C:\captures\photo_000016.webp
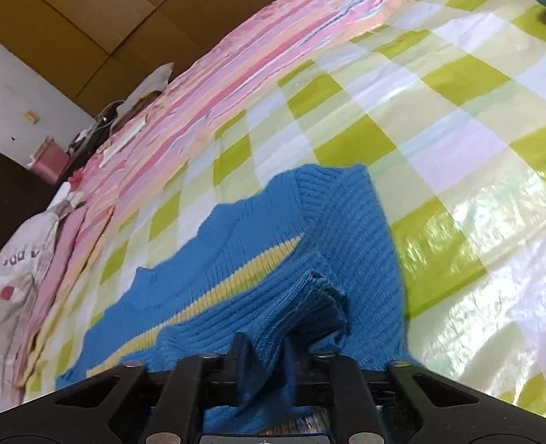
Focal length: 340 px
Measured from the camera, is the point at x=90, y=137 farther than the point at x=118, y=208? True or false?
true
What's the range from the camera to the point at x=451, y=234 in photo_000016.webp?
16.6 centimetres
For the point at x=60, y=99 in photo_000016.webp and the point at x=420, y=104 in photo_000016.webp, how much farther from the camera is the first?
167.1 centimetres
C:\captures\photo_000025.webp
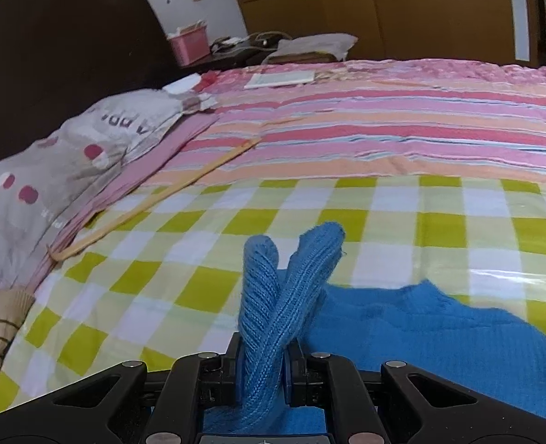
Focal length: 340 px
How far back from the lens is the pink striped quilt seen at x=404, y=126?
57.5 centimetres
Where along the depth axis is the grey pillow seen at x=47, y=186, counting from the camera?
50.5 centimetres
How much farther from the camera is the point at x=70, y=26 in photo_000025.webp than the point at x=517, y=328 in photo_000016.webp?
74.8 centimetres
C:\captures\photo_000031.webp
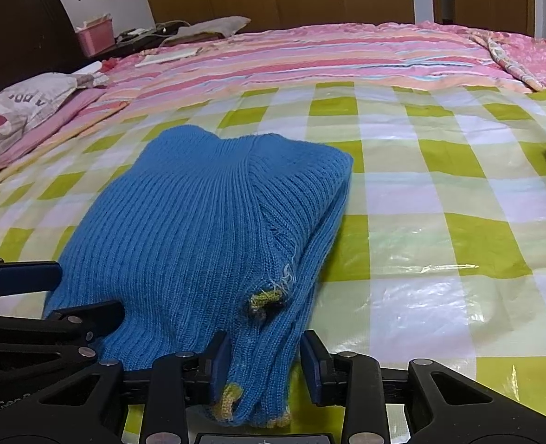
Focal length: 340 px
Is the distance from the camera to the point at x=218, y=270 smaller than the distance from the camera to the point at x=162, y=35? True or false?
true
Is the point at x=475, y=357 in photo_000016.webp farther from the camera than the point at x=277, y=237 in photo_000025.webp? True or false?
false
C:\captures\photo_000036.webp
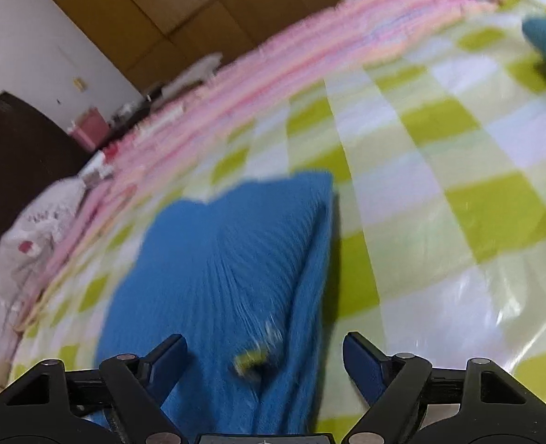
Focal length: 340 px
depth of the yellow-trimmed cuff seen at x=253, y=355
12.5 centimetres
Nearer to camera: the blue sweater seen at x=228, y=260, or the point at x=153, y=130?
the blue sweater seen at x=228, y=260
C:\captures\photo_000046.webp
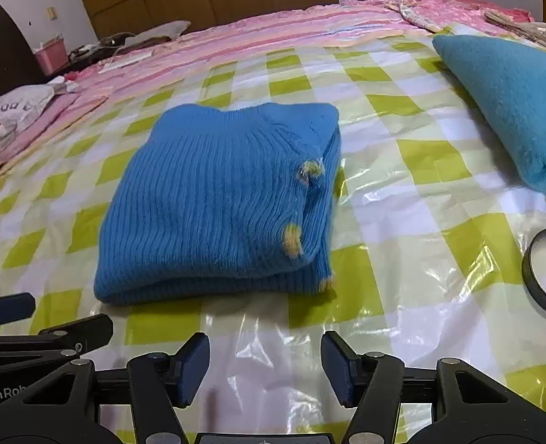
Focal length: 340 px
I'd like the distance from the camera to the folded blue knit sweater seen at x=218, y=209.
21.0 centimetres
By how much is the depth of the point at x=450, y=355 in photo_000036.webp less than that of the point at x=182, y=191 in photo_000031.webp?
8.9 centimetres
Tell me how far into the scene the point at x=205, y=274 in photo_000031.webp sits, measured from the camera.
16.7 centimetres
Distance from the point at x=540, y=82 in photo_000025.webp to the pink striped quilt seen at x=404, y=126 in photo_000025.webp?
53.3 centimetres
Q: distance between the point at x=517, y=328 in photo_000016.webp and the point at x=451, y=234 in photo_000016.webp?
6.2 centimetres
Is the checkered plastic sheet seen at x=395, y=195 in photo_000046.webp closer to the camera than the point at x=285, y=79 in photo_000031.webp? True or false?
true
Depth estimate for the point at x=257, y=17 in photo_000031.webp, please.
196.2 centimetres
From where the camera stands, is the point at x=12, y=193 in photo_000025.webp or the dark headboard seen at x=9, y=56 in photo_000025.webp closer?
the point at x=12, y=193 in photo_000025.webp
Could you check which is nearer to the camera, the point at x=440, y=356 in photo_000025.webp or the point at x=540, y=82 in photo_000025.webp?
the point at x=440, y=356 in photo_000025.webp
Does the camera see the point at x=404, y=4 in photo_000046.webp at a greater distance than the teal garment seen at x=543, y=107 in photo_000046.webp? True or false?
true
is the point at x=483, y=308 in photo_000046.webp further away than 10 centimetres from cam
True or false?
true
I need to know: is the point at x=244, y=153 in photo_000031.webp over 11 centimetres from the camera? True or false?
true
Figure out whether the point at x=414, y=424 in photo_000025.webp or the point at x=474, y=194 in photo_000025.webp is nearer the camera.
the point at x=414, y=424 in photo_000025.webp
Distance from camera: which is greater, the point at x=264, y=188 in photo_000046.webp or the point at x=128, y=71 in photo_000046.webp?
the point at x=128, y=71 in photo_000046.webp
